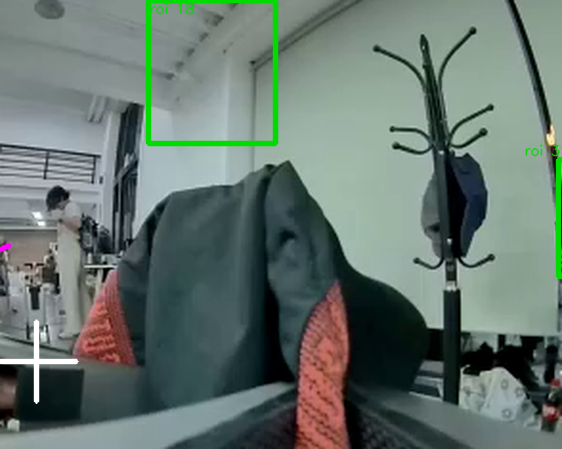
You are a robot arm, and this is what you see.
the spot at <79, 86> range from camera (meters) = 2.41
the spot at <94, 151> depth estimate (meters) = 6.89
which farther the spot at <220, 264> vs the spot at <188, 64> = spot at <188, 64>
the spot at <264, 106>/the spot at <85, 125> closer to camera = spot at <264, 106>
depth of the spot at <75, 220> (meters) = 2.84
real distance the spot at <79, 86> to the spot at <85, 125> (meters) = 5.61
